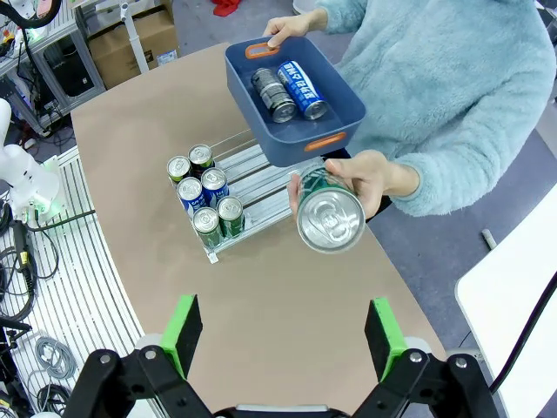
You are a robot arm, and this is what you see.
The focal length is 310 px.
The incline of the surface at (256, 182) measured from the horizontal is 1°.
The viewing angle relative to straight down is 22°.
